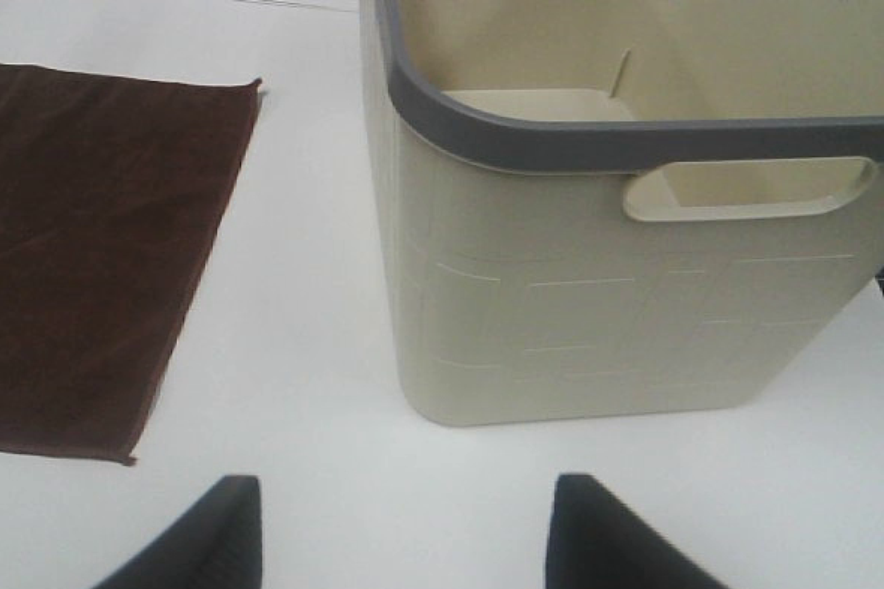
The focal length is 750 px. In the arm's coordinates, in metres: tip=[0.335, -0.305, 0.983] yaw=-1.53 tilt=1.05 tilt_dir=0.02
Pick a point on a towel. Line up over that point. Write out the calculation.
Towel: pixel (62, 242)
Going straight down, the gripper lands: below the picture
Gap right in the picture ≈ -0.202 m
Gap up in the picture ≈ 0.298 m
Picture right, in the arm's axes = (cos(yaw), sin(yaw)) = (cos(-1.53), sin(-1.53)) = (0.041, -0.999)
Picture up, in the arm's axes = (-sin(yaw), cos(yaw)) = (0.999, 0.041)
Move = gap right * picture right + gap up * picture up = -0.202 * (0.041, -0.999) + 0.298 * (0.999, 0.041) = (0.289, 0.214) m
Target = tip + move = (0.335, -0.305) + (0.289, 0.214) = (0.624, -0.091) m
Length of the move = sqrt(0.289^2 + 0.214^2) = 0.360 m
Lined up already (within 0.02 m)? 0.360 >= 0.02, so no
